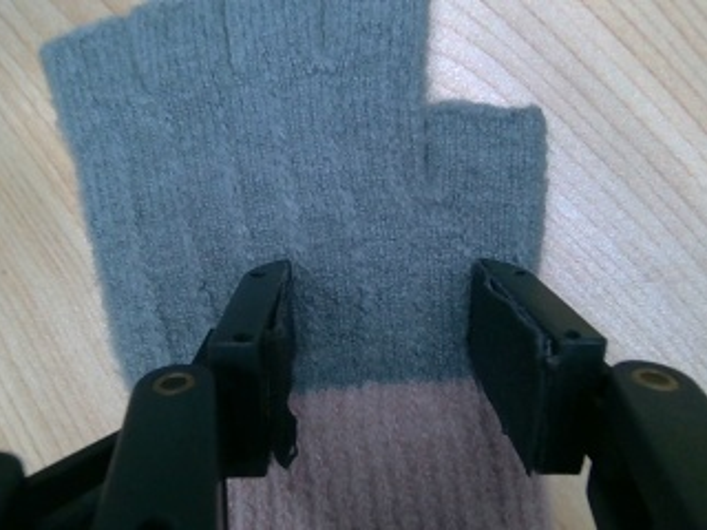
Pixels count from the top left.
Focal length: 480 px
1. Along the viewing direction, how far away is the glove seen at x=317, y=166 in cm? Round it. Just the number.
10
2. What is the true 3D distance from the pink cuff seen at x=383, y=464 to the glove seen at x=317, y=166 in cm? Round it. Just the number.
7
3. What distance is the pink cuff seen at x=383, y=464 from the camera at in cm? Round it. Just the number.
11
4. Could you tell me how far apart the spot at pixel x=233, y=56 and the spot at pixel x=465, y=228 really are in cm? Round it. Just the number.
7
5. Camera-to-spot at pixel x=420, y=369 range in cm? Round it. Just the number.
11
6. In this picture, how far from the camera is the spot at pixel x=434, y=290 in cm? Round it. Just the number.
10
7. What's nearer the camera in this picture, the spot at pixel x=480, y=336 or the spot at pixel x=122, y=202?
spot at pixel x=480, y=336
